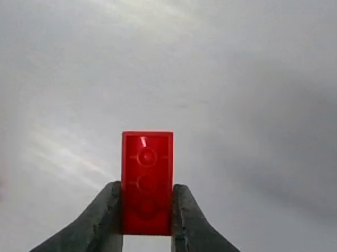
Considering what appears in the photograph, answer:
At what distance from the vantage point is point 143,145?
0.483ft

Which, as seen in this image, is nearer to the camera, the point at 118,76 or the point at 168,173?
the point at 168,173

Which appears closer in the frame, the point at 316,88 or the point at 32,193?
the point at 316,88

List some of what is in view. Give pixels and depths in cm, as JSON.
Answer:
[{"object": "small red lego", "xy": [146, 178], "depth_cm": 14.7}]

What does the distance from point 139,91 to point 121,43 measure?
27 millimetres

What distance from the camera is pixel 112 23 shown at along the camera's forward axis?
231 mm

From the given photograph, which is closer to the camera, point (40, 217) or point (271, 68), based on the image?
point (271, 68)

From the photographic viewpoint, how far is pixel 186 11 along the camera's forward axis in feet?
0.743

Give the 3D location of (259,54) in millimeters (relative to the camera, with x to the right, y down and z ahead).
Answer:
(46, -36, 225)

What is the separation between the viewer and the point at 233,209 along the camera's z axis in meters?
0.238

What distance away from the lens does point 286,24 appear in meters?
0.222

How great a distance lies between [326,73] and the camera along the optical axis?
0.731 ft

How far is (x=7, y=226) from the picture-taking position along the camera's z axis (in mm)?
256

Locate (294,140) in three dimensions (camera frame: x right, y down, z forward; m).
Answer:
(0.065, 0.008, 0.229)

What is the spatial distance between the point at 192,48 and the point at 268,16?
0.040m

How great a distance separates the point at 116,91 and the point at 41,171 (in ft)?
0.206

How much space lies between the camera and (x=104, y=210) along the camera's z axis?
0.375 ft
